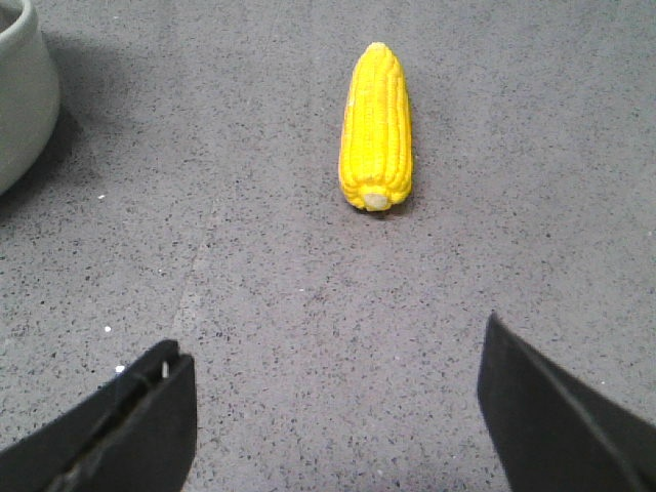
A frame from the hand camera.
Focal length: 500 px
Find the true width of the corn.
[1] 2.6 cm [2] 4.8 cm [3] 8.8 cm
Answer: [2]
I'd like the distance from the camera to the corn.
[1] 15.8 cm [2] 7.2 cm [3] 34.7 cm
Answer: [3]
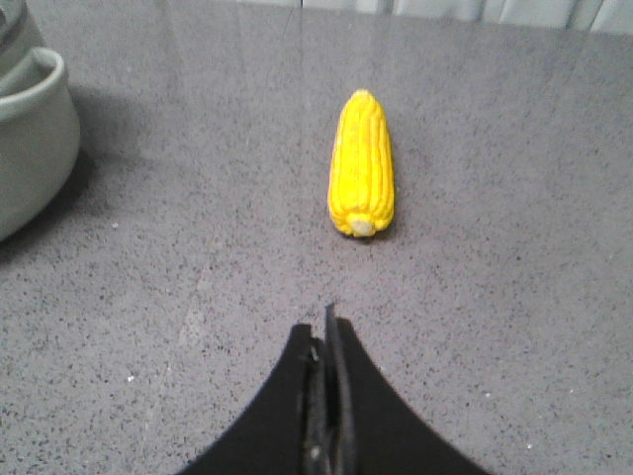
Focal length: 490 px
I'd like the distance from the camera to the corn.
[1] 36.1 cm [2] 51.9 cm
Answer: [1]
